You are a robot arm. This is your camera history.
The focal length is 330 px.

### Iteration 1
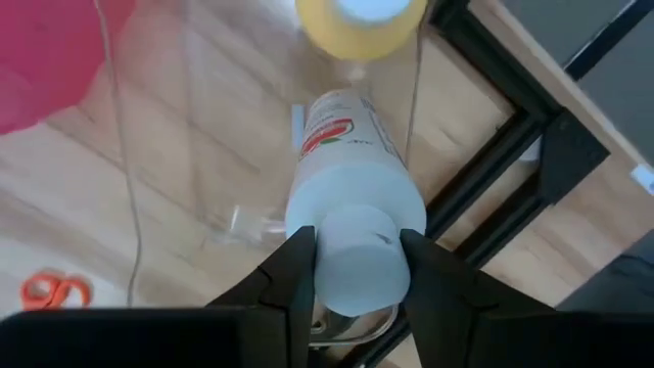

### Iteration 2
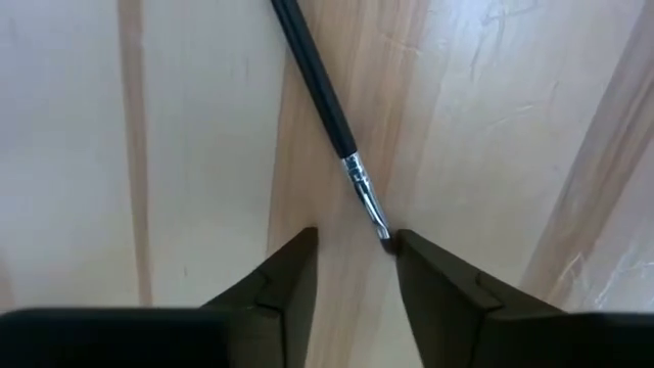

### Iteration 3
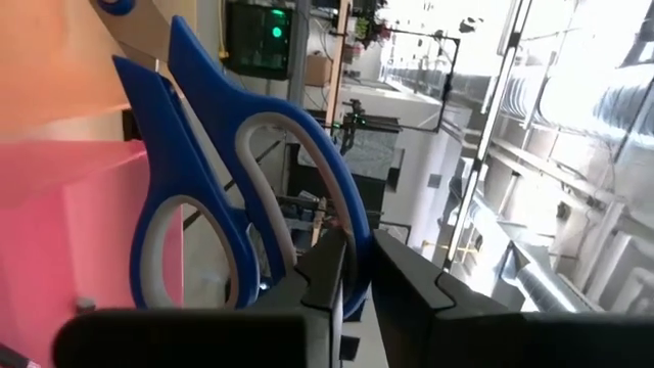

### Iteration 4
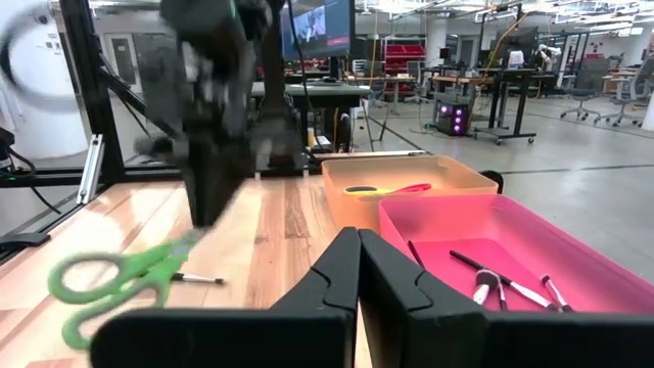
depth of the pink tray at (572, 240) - 36.2 cm
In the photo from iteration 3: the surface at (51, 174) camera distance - 11.4 cm
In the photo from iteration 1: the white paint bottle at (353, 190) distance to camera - 10.9 cm
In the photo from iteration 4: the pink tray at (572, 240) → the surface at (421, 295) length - 39.5 cm
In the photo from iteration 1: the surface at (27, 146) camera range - 27.5 cm
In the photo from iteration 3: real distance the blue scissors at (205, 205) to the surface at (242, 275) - 2.3 cm
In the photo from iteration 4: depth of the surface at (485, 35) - 484.0 cm
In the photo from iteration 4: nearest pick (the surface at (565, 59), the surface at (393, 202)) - the surface at (393, 202)
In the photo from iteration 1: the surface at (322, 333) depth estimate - 34.5 cm
